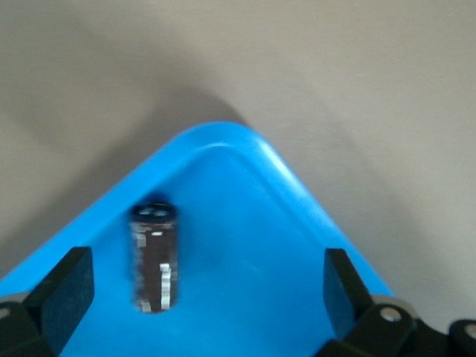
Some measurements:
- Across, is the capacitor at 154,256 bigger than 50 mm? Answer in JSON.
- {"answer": false}
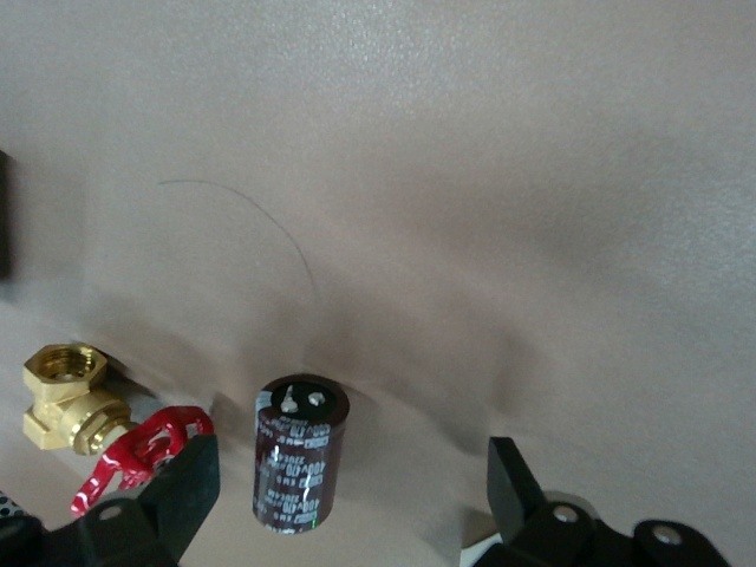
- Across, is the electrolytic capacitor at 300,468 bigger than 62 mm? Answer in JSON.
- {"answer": false}
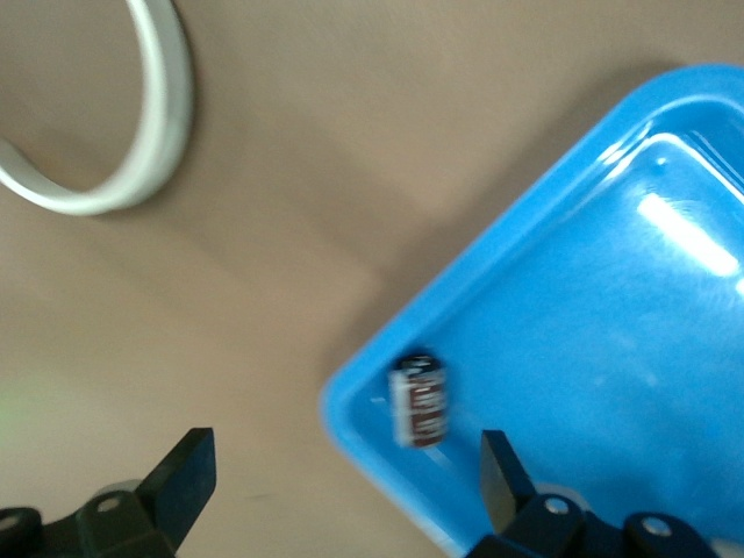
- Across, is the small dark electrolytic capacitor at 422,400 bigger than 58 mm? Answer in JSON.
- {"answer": false}
